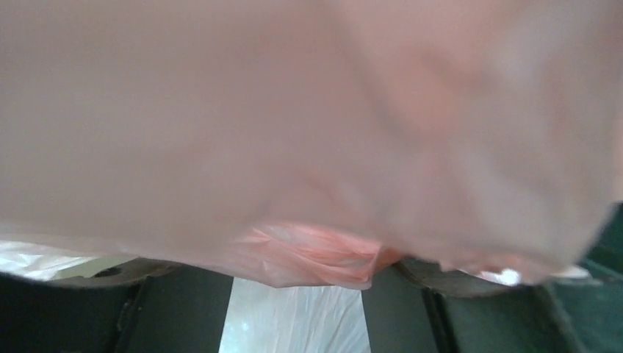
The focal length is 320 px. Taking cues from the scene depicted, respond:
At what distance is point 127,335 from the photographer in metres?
0.06

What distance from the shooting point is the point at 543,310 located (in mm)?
35

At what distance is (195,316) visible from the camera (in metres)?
0.09

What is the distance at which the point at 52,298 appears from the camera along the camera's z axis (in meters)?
0.04

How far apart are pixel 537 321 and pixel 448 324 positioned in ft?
0.06

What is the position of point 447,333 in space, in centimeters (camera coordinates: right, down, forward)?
(2.4, 2.7, 5.5)

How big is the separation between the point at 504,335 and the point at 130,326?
0.06m

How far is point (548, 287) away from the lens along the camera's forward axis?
3.6 cm

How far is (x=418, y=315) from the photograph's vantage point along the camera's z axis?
0.06m

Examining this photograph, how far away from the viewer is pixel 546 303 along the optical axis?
0.112ft

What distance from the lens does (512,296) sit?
1.59 inches

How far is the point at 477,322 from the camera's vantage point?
47 mm

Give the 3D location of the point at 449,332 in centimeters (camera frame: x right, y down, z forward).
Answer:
(2.4, 2.7, 5.5)

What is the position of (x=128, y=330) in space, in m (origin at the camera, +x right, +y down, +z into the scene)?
(-0.034, 0.029, 0.059)

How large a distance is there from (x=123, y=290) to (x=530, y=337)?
63mm
